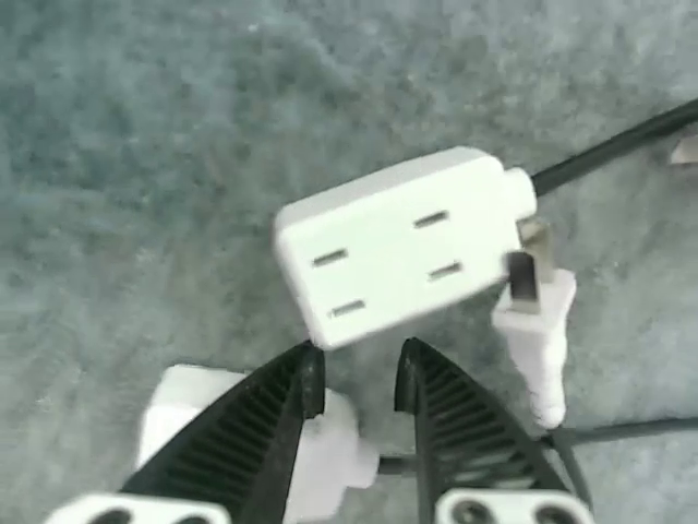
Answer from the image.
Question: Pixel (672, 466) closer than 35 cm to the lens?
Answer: Yes.

